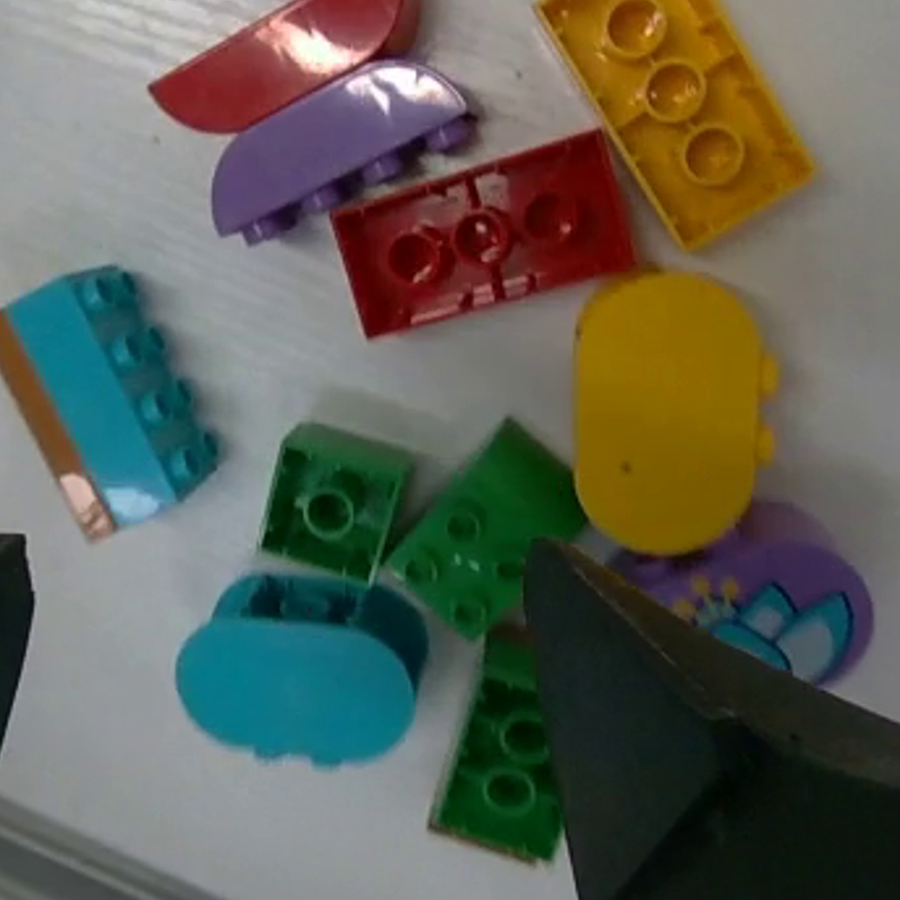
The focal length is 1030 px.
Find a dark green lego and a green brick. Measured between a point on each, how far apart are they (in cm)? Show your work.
Dark green lego: pixel (495, 804), depth ≈ 26.7 cm
Green brick: pixel (338, 480), depth ≈ 26.5 cm
Difference across the image ≈ 9.4 cm
Depth difference = 26.7 − 26.5 = 0.2 cm
Straight-line distance = √(difference across the image² + depth difference²) = √(9.4² + 0.2²) = 9.4 cm
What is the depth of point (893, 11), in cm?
22.8
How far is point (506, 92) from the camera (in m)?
0.252
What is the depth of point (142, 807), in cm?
33.0
